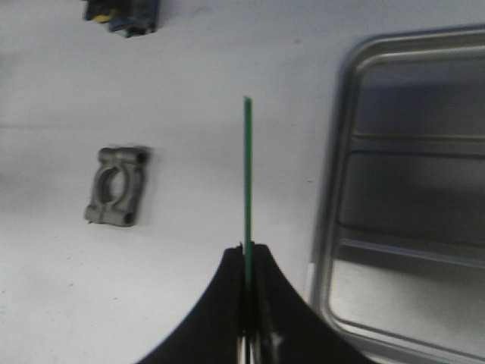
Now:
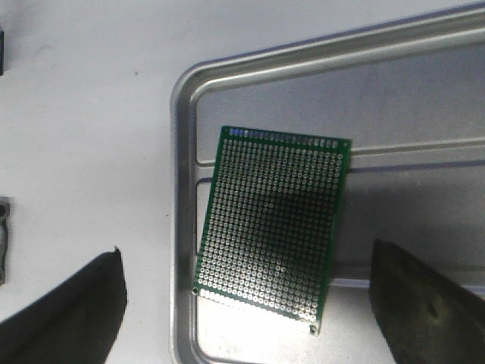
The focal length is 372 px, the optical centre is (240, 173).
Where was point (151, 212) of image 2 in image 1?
[293, 176]
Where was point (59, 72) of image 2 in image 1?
[214, 34]
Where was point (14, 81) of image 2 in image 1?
[166, 38]
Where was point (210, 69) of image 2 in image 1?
[388, 43]
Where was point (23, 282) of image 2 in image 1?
[154, 223]
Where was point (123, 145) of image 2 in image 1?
[272, 109]
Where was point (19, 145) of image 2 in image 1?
[165, 98]
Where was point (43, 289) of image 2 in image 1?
[173, 232]
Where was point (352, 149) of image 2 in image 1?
out of view
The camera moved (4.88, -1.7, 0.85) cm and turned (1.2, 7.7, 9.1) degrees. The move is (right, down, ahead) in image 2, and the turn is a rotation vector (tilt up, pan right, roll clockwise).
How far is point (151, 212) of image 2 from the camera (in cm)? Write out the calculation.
Same point in image 1: (293, 176)
Lens distortion: small
Corrected for the turn = (293, 176) rotated by (-1.2, -7.7, -9.1) degrees = (243, 179)
Parallax in x = 243 − 151 = 92 px
Pixels from centre = 243 − 240 = 3 px
Depth = (focal length × move right − pixels from centre × move ahead) / parallax = (372 × 4.88 − 3 × 0.85) / 92 = (1815.36 − 2.55) / 92 = 1812.81 / 92 = 19.7 cm
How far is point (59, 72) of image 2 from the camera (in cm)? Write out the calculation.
Same point in image 1: (214, 34)
Lens distortion: small
Corrected for the turn = (214, 34) rotated by (-1.2, -7.7, -9.1) degrees = (142, 50)
Parallax in x = 142 − 59 = 83 px
Pixels from centre = 142 − 240 = -98 px
Depth = (focal length × move right − pixels from centre × move ahead) / parallax = (372 × 4.88 − (-98) × 0.85) / 83 = (1815.36 − (-83.3)) / 83 = 1898.66 / 83 = 22.9 cm
